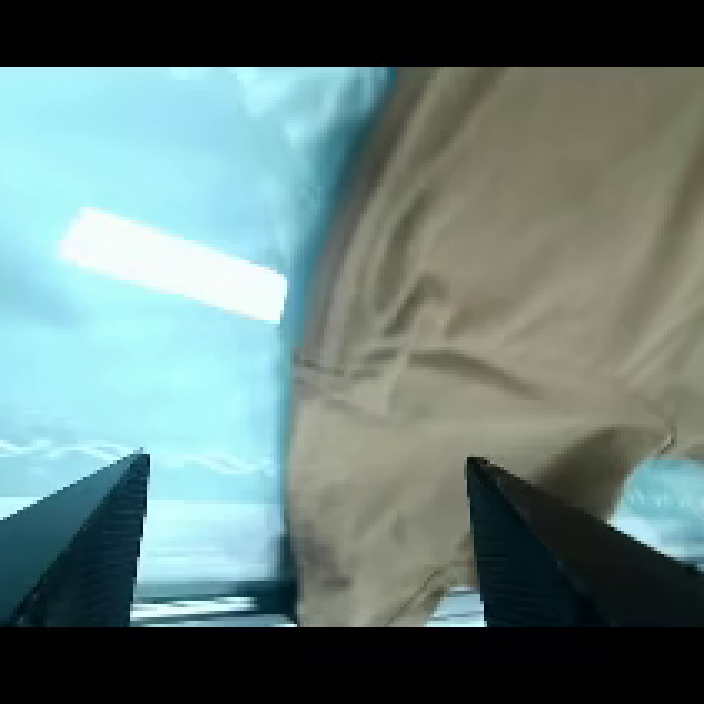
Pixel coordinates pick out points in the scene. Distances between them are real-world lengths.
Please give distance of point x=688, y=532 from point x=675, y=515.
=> 4.8 cm
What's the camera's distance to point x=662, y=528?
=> 51.0 cm
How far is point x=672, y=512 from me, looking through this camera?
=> 49.3 cm
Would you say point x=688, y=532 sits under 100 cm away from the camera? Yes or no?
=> yes
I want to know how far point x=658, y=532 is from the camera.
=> 51.0 cm
